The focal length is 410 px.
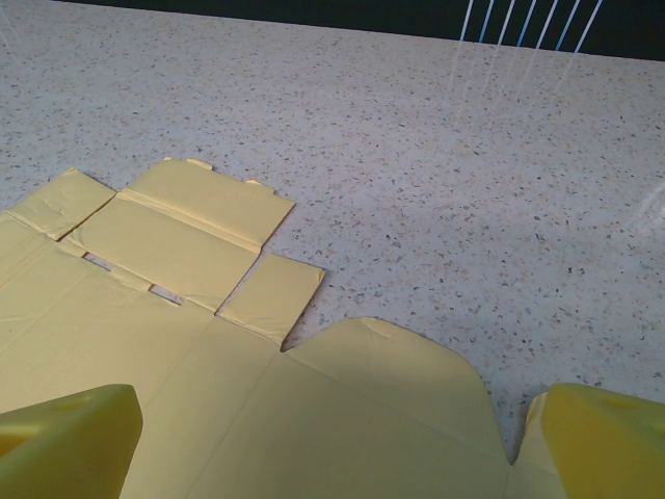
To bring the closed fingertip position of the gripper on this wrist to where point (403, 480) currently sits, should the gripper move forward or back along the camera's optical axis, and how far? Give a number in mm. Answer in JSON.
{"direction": "forward", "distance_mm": 59}

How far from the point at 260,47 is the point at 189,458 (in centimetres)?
35.0

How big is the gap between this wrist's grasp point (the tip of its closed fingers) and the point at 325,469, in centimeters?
7.7

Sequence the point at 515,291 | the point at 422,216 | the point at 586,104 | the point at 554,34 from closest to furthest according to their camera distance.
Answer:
the point at 515,291 < the point at 422,216 < the point at 586,104 < the point at 554,34

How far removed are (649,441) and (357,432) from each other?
4.51 inches

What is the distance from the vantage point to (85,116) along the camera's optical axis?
0.971 ft

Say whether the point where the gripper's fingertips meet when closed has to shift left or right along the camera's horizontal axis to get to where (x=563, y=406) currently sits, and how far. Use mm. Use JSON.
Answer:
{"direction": "right", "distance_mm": 48}

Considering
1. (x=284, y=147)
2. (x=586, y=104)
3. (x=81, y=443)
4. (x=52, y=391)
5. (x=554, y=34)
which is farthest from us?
(x=554, y=34)

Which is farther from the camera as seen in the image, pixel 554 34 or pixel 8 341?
pixel 554 34

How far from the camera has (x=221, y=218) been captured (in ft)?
0.770

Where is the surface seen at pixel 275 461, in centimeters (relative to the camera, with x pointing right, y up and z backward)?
(-2.2, -7.9, -15.5)

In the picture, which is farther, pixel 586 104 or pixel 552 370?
pixel 586 104

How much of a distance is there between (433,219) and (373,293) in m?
0.066

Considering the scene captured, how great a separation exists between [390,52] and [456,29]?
0.077 metres

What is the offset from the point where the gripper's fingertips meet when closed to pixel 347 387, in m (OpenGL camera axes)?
(0.004, -0.023, -0.082)

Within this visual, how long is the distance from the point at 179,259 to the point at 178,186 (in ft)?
0.192

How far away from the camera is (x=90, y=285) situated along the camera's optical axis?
0.203 m

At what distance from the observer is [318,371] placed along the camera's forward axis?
179mm

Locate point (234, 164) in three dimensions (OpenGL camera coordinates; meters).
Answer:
(-0.065, 0.058, -0.266)

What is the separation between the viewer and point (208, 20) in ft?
1.350

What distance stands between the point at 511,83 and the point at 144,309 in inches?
13.27

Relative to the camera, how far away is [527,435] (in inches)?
6.47

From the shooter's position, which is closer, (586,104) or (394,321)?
(394,321)

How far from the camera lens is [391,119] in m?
0.306

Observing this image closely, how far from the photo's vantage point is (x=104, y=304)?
0.196 m

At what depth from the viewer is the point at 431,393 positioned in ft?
0.571

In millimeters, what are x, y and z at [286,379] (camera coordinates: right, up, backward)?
(-21, -55, -176)
